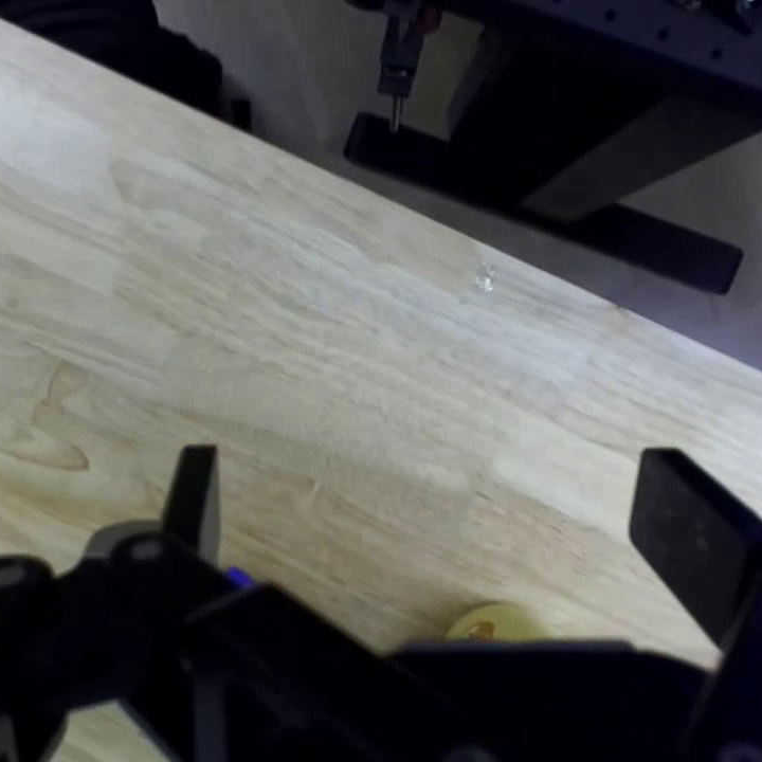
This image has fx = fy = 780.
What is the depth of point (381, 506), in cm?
52.6
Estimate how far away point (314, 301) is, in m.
0.521
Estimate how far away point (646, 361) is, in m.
0.511
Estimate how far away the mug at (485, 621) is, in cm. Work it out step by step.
True size ≈ 5.6 cm
Edge pixels: (454, 621), (539, 621)
Size in the image = 539 − 454 = 85 px
Distance from the camera = focal length × true size ÷ size in the image = 780 × 5.6 ÷ 85 = 51.4 cm
